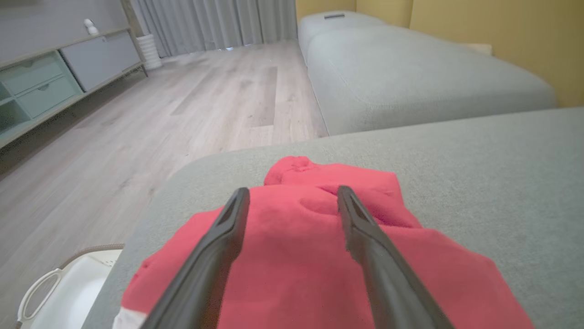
* **depth at the white basket near (86,288):** 504 millimetres
* **foreground pick, point (138,189) vs point (515,178):** point (515,178)
* **viewer distance to point (205,93):** 1755 millimetres
* **far object point (428,92) vs point (67,95):** point (67,95)
* **point (260,62) depth:** 2339 millimetres
* **point (430,158) depth value:** 296 millimetres
* **true distance point (428,92) to the white basket near (86,288):** 952 millimetres
